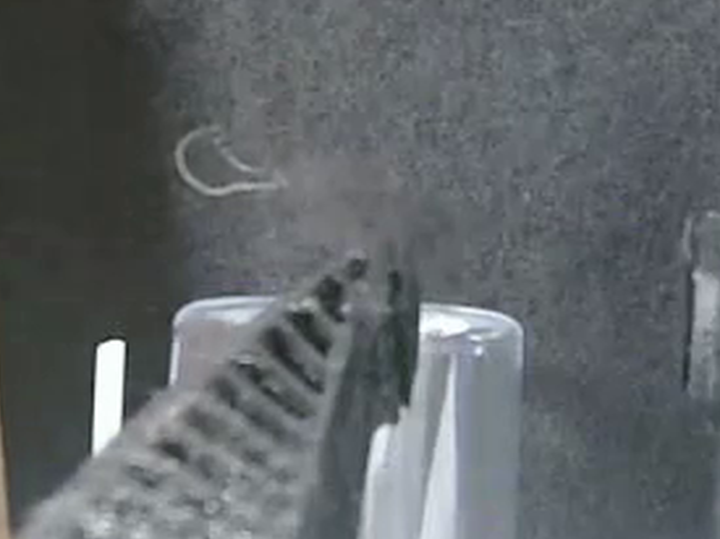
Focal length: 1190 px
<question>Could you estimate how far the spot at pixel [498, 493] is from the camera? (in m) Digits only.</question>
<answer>0.163</answer>
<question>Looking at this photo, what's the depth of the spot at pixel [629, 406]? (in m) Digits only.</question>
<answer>0.161</answer>
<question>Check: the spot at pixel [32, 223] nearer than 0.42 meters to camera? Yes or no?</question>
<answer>yes</answer>
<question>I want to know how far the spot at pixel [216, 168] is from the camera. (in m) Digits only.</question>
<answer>0.177</answer>
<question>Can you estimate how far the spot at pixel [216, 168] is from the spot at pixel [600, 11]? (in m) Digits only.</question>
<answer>0.060</answer>
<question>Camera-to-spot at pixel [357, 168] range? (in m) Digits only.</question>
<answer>0.172</answer>
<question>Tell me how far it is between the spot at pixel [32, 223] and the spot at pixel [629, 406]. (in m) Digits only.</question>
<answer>0.090</answer>
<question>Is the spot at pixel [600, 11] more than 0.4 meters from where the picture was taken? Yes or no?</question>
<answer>no</answer>
